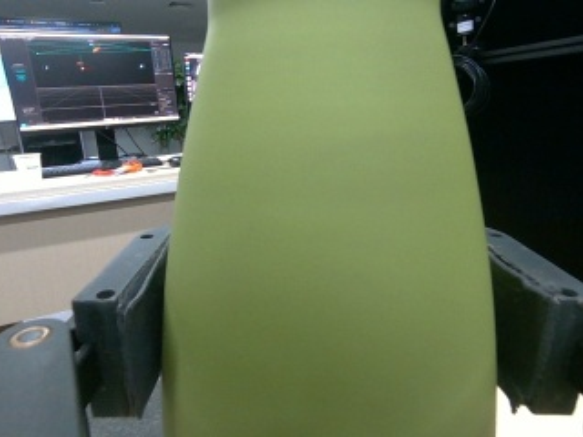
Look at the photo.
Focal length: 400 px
- What depth does the camera see the green bottle located at (328, 226) at?
- roughly 6.1 cm
- What depth does the camera see the point at (574, 345) at?
- roughly 7.0 cm
- What depth does the camera see the point at (394, 235) at?
- roughly 6.1 cm
